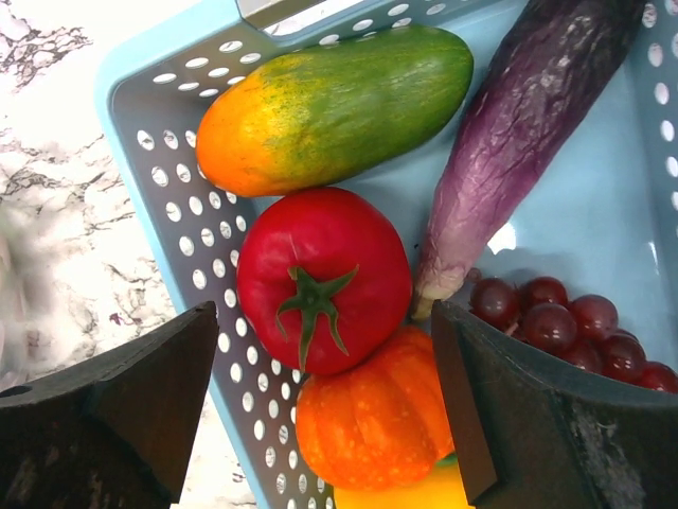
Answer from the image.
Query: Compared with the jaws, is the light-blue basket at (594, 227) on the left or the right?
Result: Right, I think.
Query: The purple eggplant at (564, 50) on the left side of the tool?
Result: no
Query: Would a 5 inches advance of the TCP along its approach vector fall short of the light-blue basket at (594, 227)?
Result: no
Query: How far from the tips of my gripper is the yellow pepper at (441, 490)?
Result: The gap is 4.5 inches.
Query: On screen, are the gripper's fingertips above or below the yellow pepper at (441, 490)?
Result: The gripper's fingertips appear above the yellow pepper at (441, 490) in the photo.
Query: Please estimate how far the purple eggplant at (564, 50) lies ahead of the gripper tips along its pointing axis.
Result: 2.8 inches along the approach axis.
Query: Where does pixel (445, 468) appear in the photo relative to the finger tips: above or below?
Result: In the photo, pixel (445, 468) is below the finger tips.
